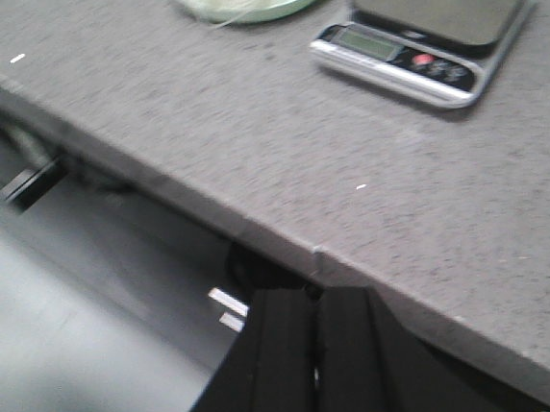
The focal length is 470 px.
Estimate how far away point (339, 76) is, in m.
0.415
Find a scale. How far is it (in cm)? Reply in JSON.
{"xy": [428, 38], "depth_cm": 39.8}
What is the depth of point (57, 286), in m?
1.289
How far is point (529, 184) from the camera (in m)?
0.343
